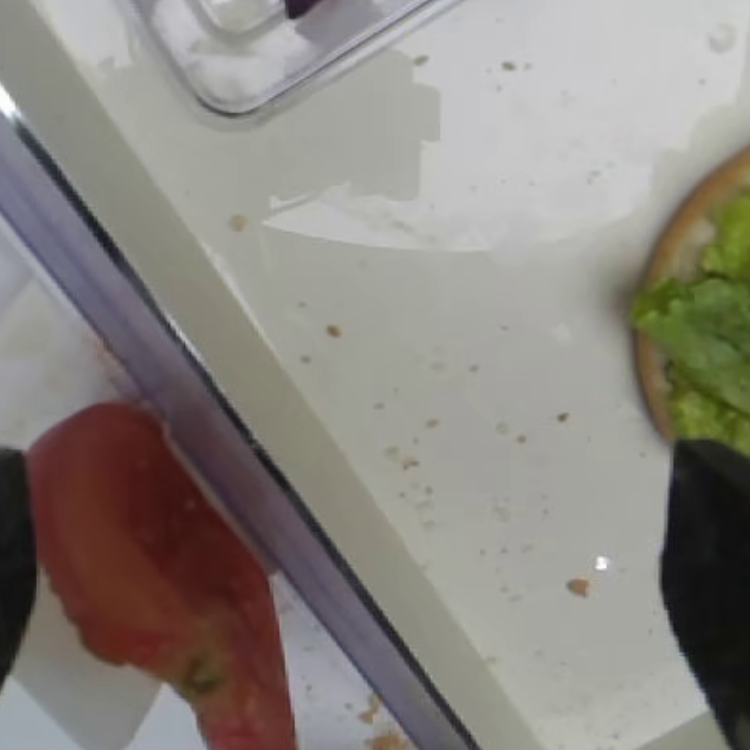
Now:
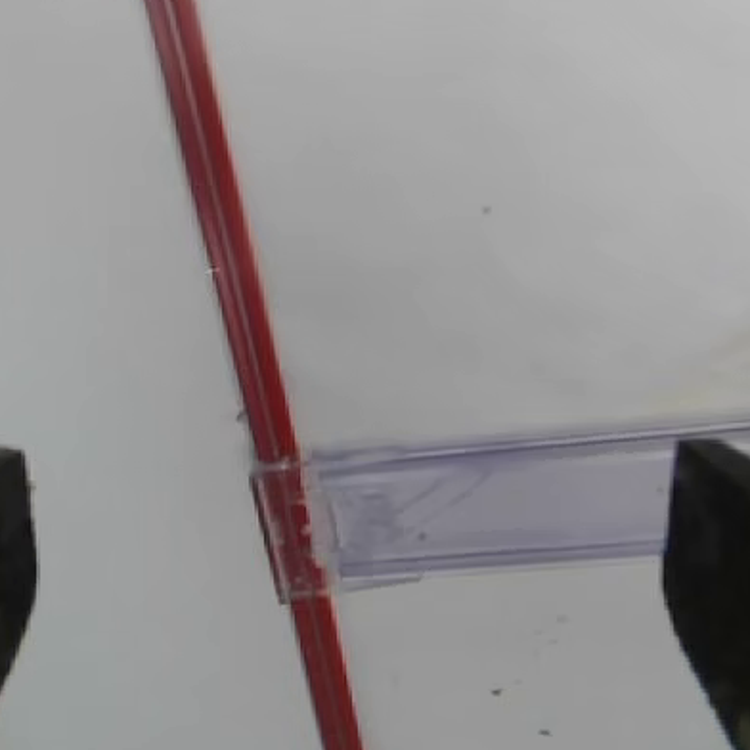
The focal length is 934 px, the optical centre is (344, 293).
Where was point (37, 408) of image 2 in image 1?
out of view
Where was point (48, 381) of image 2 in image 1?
out of view
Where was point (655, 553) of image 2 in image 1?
on the gripper
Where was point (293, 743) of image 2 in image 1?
out of view
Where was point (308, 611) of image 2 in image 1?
out of view
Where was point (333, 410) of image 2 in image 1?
out of view
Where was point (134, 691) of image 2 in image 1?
out of view
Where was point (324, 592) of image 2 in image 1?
out of view
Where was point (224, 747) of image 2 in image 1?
out of view
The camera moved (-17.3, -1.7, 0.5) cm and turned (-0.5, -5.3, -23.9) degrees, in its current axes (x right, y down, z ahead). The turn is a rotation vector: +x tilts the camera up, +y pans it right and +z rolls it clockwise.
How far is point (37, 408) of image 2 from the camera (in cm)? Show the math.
Same point in image 1: out of view, so can't triangulate
Estimated depth ≈ 23.5 cm
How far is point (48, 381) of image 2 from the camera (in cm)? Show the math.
Same point in image 1: out of view, so can't triangulate
Estimated depth ≈ 23.2 cm
